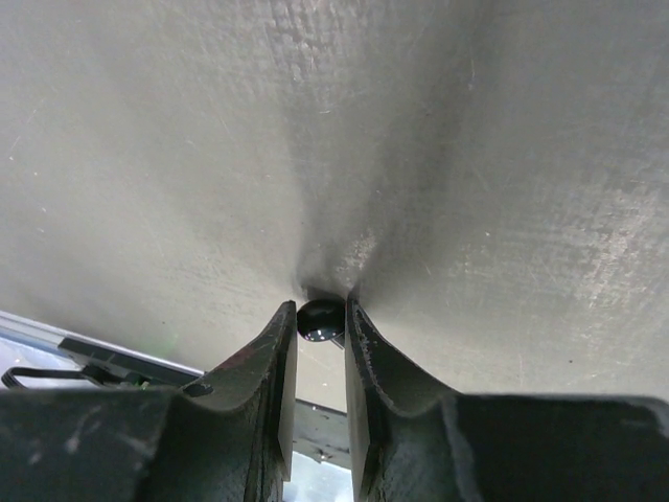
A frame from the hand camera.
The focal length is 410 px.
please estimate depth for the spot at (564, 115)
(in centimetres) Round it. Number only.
7
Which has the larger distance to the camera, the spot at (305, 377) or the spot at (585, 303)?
spot at (585, 303)
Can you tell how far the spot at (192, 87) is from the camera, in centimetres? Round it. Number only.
10
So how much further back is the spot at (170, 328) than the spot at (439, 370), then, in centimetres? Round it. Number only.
7
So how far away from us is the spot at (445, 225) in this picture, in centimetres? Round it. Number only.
10
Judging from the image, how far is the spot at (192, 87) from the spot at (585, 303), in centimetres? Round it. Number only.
11
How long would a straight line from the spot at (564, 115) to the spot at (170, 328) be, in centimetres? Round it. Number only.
22
